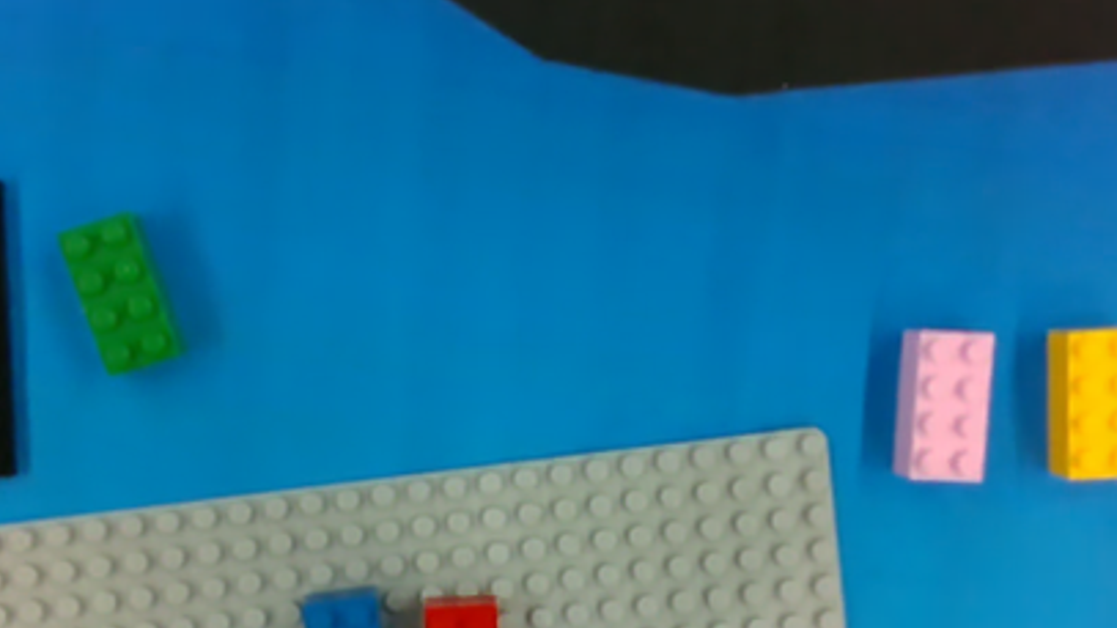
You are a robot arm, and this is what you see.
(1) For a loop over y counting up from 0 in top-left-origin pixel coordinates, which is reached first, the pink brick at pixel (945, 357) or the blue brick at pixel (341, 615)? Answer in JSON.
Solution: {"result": "the pink brick"}
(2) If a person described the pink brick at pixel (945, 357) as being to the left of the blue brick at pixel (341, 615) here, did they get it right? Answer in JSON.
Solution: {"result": "no"}
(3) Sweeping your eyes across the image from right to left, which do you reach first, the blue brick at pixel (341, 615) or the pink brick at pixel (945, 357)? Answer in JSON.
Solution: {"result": "the pink brick"}
